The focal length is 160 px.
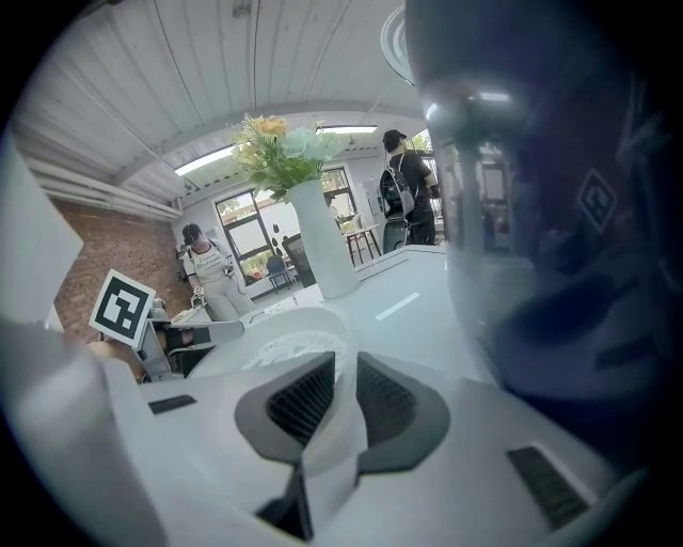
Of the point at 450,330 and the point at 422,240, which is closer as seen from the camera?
the point at 450,330

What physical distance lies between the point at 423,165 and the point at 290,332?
5.285ft

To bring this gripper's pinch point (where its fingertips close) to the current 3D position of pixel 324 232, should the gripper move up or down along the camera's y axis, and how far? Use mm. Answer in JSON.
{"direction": "up", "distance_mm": 133}

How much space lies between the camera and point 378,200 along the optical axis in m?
3.869

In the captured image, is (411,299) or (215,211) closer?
(411,299)

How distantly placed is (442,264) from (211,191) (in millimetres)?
4358

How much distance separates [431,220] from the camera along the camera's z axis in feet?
4.451

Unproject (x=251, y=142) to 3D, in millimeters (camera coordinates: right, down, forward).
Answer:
(-146, -203, 186)

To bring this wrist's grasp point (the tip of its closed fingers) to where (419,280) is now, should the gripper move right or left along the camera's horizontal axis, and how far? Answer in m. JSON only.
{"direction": "right", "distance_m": 0.148}

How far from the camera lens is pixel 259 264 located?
12.346 ft

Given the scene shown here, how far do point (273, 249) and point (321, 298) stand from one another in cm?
393.0

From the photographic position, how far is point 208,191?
268.5 cm

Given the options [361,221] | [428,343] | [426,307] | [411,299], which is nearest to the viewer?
[428,343]

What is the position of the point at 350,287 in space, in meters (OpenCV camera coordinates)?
(0.010, 0.029, 0.333)

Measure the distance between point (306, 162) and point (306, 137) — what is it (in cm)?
4.2

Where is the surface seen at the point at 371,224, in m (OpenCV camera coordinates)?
(0.670, -1.246, 3.968)

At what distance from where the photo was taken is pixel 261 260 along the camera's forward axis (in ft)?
12.365

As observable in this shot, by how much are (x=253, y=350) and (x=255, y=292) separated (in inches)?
151.85

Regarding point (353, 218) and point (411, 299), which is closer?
point (411, 299)

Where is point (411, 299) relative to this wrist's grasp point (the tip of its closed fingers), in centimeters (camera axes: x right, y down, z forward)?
(11.1, -1.2, 13.7)

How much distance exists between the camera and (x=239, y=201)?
127.97 inches

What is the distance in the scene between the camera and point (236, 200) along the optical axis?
321.2 centimetres

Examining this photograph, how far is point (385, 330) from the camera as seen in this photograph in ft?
0.651

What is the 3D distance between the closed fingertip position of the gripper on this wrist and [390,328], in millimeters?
115

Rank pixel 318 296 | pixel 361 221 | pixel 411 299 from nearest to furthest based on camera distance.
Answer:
pixel 411 299
pixel 318 296
pixel 361 221

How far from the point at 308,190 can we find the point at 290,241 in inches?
39.07

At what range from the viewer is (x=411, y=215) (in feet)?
4.382
